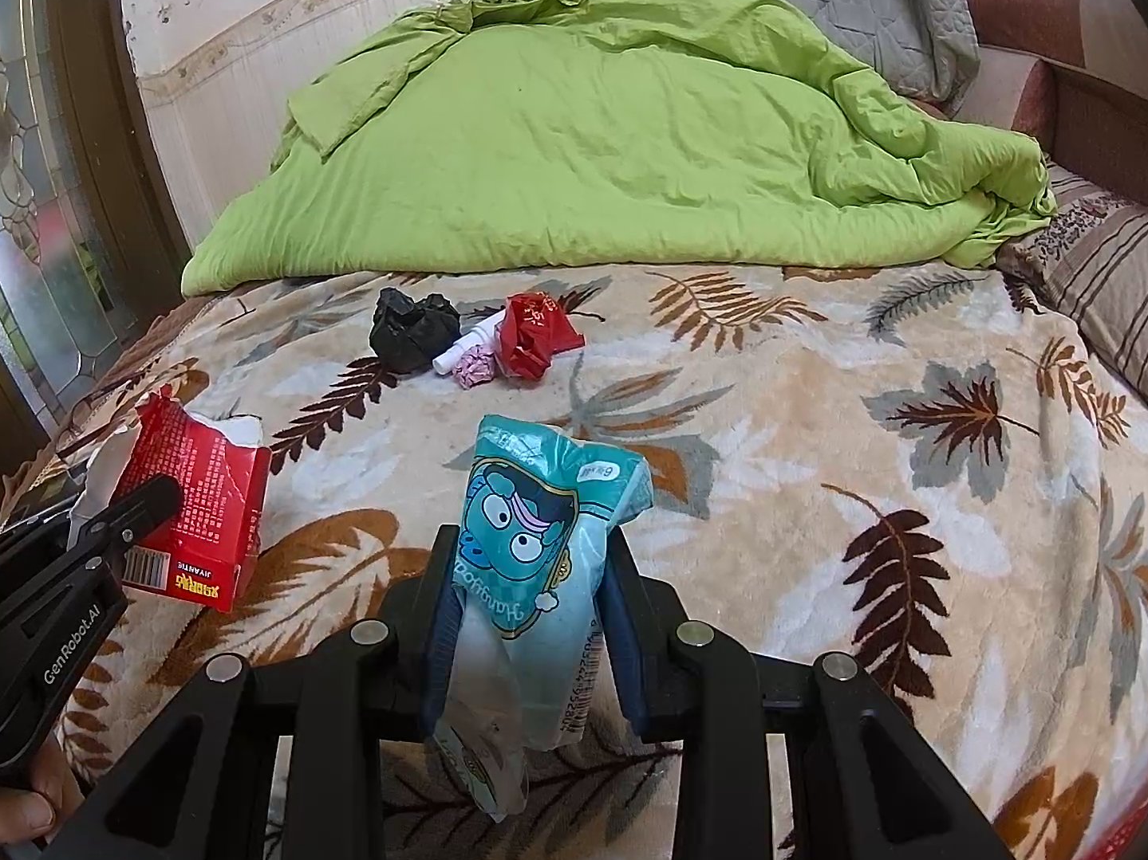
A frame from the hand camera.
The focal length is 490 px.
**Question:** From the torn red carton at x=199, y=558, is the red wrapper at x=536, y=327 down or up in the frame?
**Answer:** up

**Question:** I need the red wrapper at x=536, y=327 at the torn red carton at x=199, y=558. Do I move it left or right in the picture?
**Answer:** left

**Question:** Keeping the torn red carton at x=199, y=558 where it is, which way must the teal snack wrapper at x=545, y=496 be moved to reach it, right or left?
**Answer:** left

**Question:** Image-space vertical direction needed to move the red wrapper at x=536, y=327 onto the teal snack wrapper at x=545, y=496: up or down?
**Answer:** down

